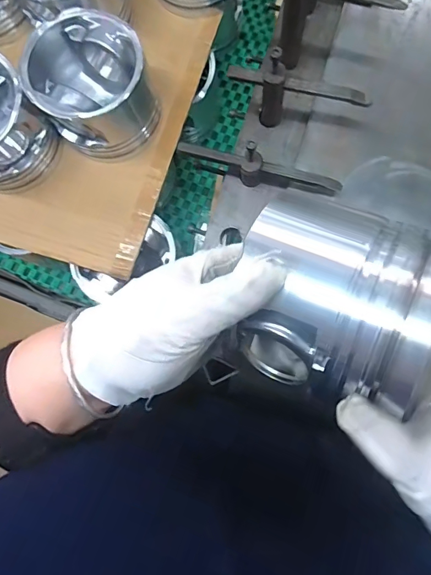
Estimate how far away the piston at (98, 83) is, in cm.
42.5
